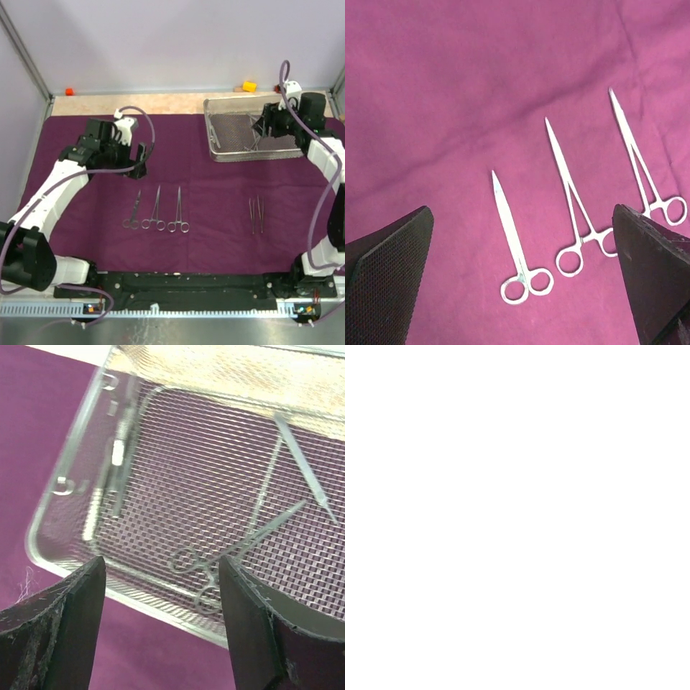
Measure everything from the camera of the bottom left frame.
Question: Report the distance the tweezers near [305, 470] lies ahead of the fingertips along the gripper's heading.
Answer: 14.7 centimetres

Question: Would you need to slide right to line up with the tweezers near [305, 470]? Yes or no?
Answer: yes

